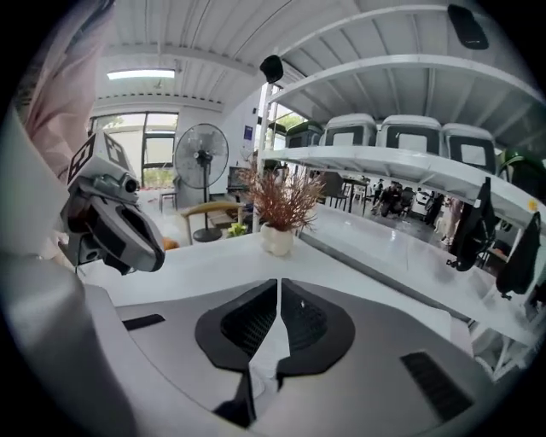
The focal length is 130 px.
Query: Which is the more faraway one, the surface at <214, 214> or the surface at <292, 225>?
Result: the surface at <214, 214>
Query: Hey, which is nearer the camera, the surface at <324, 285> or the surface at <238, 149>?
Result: the surface at <324, 285>
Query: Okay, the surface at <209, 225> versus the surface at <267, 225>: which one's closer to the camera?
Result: the surface at <267, 225>
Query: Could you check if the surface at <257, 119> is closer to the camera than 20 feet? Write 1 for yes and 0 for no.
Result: 1
